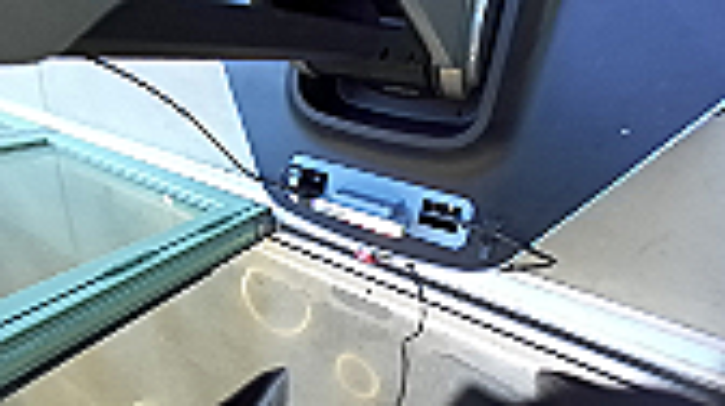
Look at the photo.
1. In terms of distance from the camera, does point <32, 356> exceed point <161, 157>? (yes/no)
no
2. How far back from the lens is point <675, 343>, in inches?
23.2 in
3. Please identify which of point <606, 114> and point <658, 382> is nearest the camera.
point <606, 114>
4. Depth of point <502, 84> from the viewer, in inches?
13.3 in
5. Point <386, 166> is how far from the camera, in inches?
16.3 in
